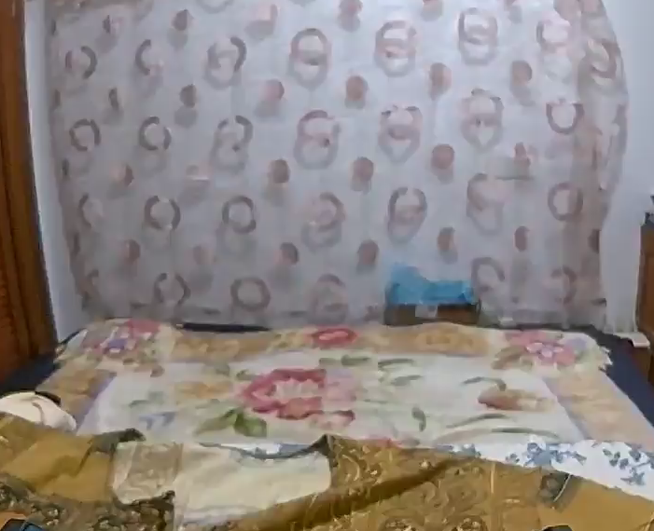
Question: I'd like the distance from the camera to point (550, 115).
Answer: About 199.5 cm

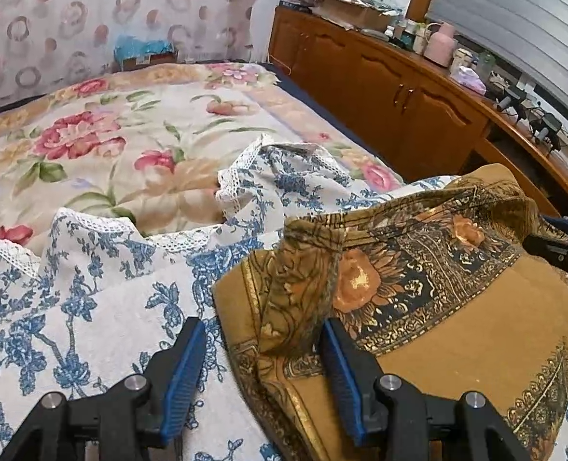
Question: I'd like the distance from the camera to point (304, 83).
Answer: About 168.5 cm

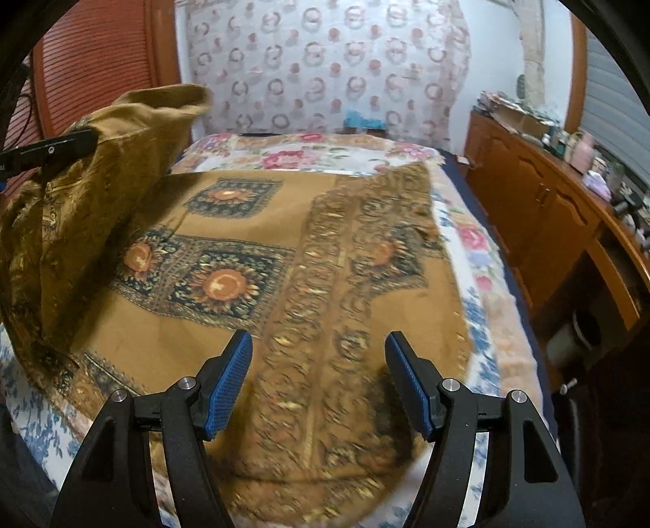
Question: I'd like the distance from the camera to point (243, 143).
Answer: About 124.3 cm

